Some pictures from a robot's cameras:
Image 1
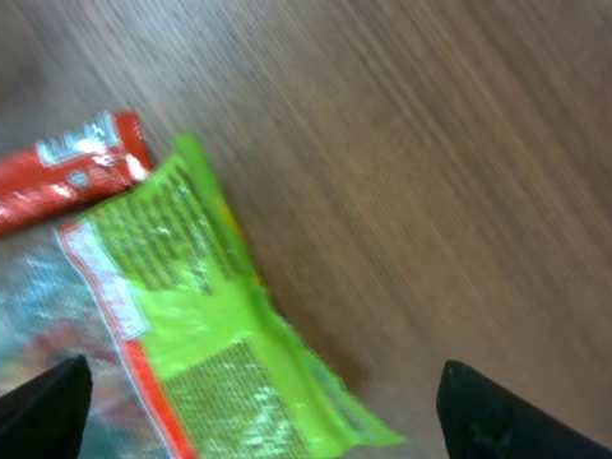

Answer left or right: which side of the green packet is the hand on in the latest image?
right

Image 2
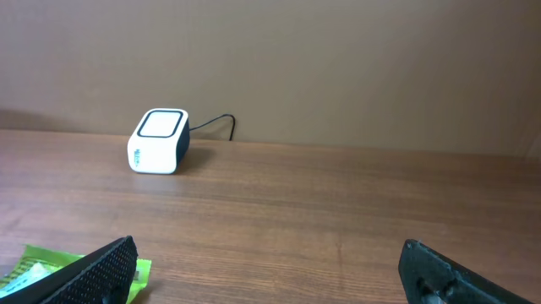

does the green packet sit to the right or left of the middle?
left

